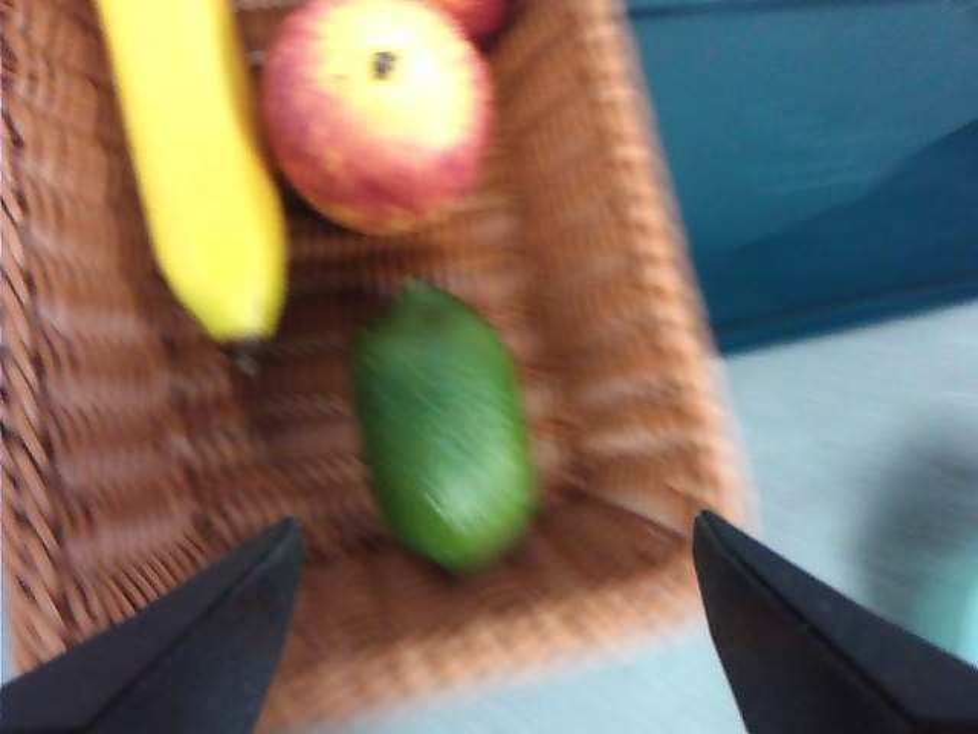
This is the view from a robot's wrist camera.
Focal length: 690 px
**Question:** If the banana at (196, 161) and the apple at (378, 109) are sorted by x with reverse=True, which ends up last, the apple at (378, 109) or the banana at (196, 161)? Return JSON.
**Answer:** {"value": "the banana"}

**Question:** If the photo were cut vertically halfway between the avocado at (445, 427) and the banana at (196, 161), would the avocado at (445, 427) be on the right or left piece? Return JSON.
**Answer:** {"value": "right"}

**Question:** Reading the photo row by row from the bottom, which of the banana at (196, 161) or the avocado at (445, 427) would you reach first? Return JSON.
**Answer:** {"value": "the avocado"}

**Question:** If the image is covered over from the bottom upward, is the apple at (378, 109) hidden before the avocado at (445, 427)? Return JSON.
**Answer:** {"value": "no"}

